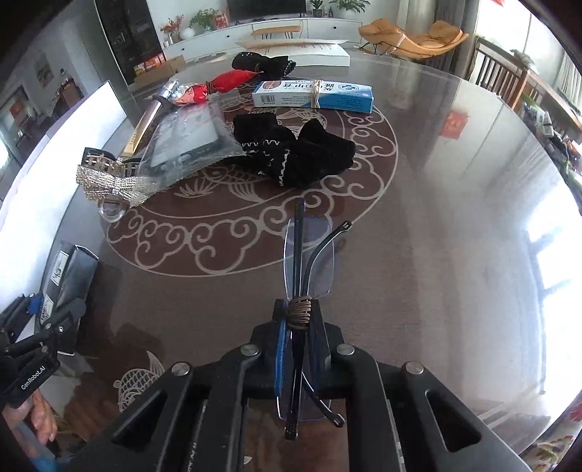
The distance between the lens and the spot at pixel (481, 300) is 123 millimetres.
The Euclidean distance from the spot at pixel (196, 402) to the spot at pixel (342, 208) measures 150 millimetres.
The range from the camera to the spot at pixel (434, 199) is 162 millimetres.
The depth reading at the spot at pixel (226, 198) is 174 millimetres.
